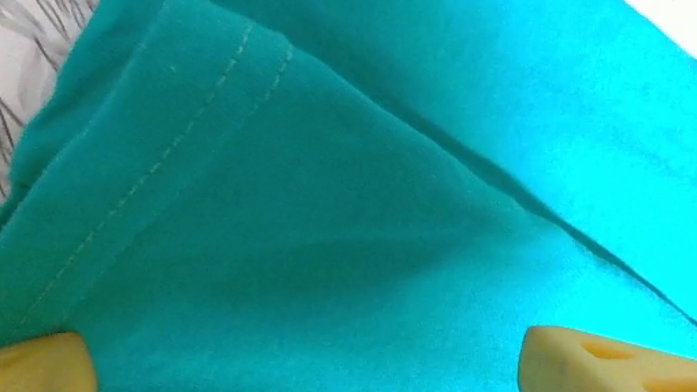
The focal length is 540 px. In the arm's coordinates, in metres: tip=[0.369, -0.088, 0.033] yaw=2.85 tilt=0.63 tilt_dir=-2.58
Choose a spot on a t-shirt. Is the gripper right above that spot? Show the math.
T-shirt: pixel (369, 241)
Going straight down, the gripper lands at: (270, 332)
Offset right in the image ~ 0.023 m
Offset up in the image ~ 0.016 m
Image right, in the arm's axes = (cos(yaw), sin(yaw)) = (cos(2.85), sin(2.85)) = (-0.958, 0.287)
Image up, in the arm's axes = (-sin(yaw), cos(yaw)) = (-0.287, -0.958)
Move = offset right * image right + offset up * image up = 0.023 * (-0.958, 0.287) + 0.016 * (-0.287, -0.958) = (-0.027, -0.009) m
Goal = tip + move = (0.369, -0.088) + (-0.027, -0.009) = (0.342, -0.097) m
Length of the move = sqrt((-0.027)**2 + (-0.009)**2) = 0.028 m
Lined up (within 0.02 m)? 0.028 >= 0.02, so no
